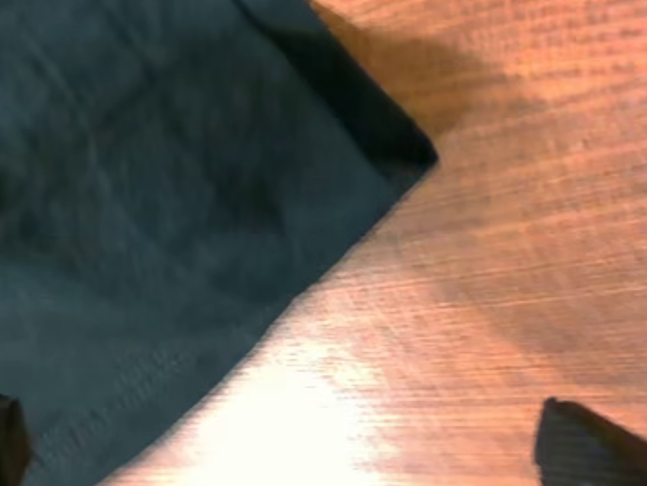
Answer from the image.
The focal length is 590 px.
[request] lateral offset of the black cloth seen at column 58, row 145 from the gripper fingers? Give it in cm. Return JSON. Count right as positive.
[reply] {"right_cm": -6.4}
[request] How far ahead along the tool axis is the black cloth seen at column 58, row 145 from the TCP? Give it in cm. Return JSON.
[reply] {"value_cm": 8.7}
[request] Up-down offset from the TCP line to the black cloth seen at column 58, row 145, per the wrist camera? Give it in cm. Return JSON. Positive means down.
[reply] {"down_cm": -1.8}
